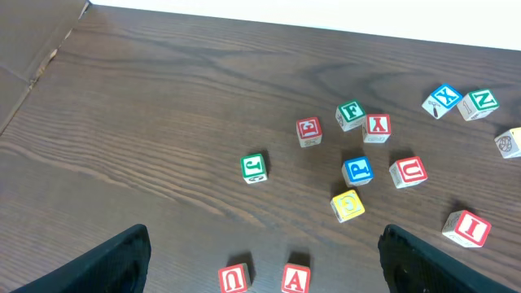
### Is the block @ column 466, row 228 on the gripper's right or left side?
right

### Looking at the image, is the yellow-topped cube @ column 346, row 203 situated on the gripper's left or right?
right

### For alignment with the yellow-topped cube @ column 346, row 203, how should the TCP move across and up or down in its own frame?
0.103m to the right, then 0.134m down

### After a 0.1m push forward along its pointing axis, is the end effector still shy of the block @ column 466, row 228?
yes

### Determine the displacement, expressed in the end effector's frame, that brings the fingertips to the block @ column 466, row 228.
0.232m to the right, then 0.142m down, then 0.156m forward

